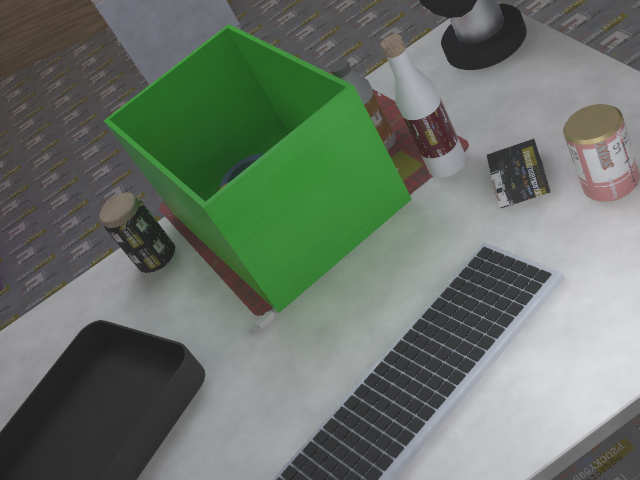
Q: How far does the camera sit from the bottle at 423,112?
(A) 2.7 metres
(B) 1.3 metres
A: (B)
Q: I need to know which is nearer the camera, the can at 601,152 or the spot at pixel 452,101.
(A) the can at 601,152
(B) the spot at pixel 452,101
A: (A)
Q: From where this photo was taken, how far away is the keyboard at 426,370?
(A) 0.1 metres
(B) 0.6 metres
(C) 1.1 metres
(D) 0.3 metres
A: (C)
Q: Where along the depth axis is the jar at 137,232, counting from the camera?
(A) 10.9 metres
(B) 2.9 metres
(C) 5.6 metres
(D) 1.5 metres
A: (D)
Q: Depth estimate for the spot at pixel 44,441, please.
(A) 1.4 metres
(B) 0.8 metres
A: (A)
Q: At what distance from the camera does the spot at pixel 577,5 appear?
(A) 1.4 metres
(B) 0.4 metres
(C) 2.7 metres
(D) 0.8 metres
A: (C)
Q: Pick the nearer of the spot at pixel 57,460 and the spot at pixel 155,198.
(A) the spot at pixel 57,460
(B) the spot at pixel 155,198
A: (A)
